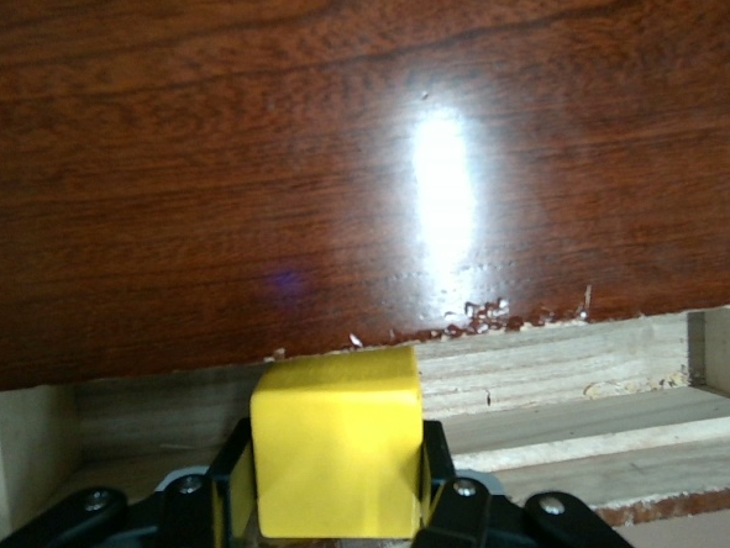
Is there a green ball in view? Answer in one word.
No
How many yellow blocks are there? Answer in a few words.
One yellow block.
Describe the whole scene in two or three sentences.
A black gripper holds a bright yellow block with rounded edges at the bottom of the view. Behind it is a glossy reddish-brown wooden surface with a bright light reflection and a chipped edge. Below that edge is a recess of pale, unfinished wood.
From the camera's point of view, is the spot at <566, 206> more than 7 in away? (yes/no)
No.
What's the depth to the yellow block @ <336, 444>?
The yellow block @ <336, 444> has a depth from the camera of 5.4 in.
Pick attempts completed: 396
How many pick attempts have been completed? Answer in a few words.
396 pick attempts
